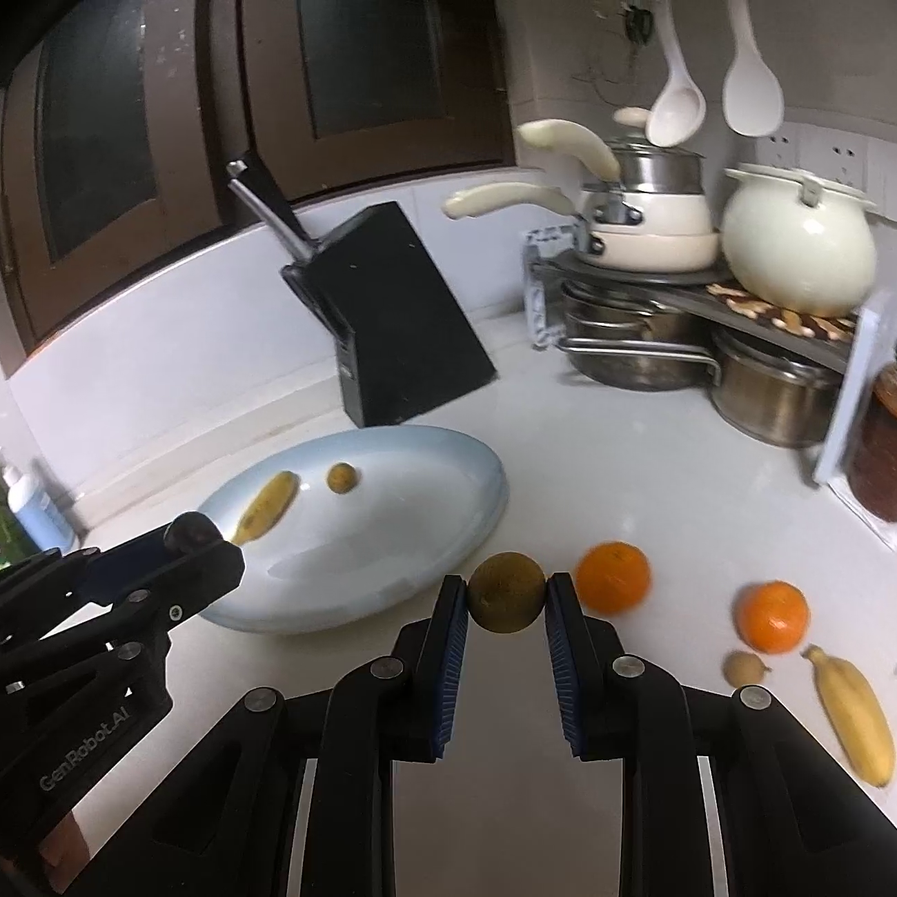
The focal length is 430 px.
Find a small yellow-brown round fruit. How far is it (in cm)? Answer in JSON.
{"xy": [508, 584], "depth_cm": 11.2}
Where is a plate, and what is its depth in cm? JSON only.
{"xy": [339, 559], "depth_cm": 30.7}
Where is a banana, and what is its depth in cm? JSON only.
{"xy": [838, 686], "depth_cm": 16.3}
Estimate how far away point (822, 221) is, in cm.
22.2
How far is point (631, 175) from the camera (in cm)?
32.7
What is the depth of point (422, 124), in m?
0.41
